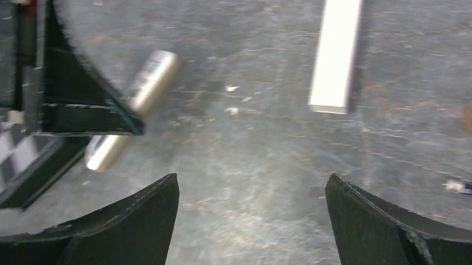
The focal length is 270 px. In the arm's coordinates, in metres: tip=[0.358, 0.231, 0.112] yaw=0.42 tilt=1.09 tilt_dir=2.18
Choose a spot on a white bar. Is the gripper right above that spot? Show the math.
White bar: pixel (336, 48)
Going straight down, the gripper lands at: (292, 184)
Offset right in the picture ~ 0.046 m
Offset up in the picture ~ 0.111 m
Picture right, in the arm's axes = (cos(yaw), sin(yaw)) = (cos(0.42), sin(0.42)) = (0.913, 0.408)
Picture up, in the arm's axes = (-sin(yaw), cos(yaw)) = (-0.408, 0.913)
Move = offset right * picture right + offset up * picture up = 0.046 * (0.913, 0.408) + 0.111 * (-0.408, 0.913) = (-0.003, 0.120) m
New position = tip + move = (0.358, 0.231) + (-0.003, 0.120) = (0.355, 0.351) m
Length of the move = sqrt((-0.003)**2 + 0.120**2) = 0.120 m
Lined up (within 0.02 m)? 0.120 >= 0.02, so no
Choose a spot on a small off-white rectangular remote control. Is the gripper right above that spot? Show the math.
Small off-white rectangular remote control: pixel (152, 81)
Going straight down, the gripper lands at: (292, 184)
Offset right in the picture ~ -0.111 m
Offset up in the picture ~ 0.091 m
Picture right, in the arm's axes = (cos(yaw), sin(yaw)) = (cos(0.42), sin(0.42)) = (0.913, 0.408)
Picture up, in the arm's axes = (-sin(yaw), cos(yaw)) = (-0.408, 0.913)
Move = offset right * picture right + offset up * picture up = -0.111 * (0.913, 0.408) + 0.091 * (-0.408, 0.913) = (-0.138, 0.038) m
New position = tip + move = (0.358, 0.231) + (-0.138, 0.038) = (0.220, 0.269) m
Length of the move = sqrt((-0.138)**2 + 0.038**2) = 0.143 m
Lined up (within 0.02 m)? 0.143 >= 0.02, so no
